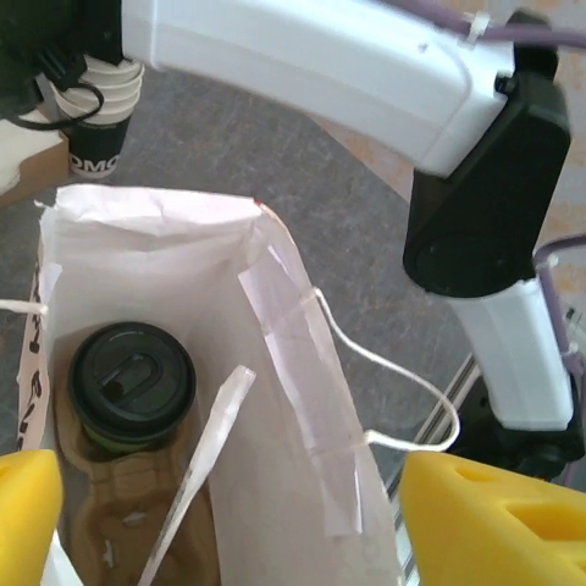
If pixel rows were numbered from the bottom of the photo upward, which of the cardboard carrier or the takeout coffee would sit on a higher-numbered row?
the takeout coffee
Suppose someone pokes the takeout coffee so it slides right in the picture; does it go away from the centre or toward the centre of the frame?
toward the centre
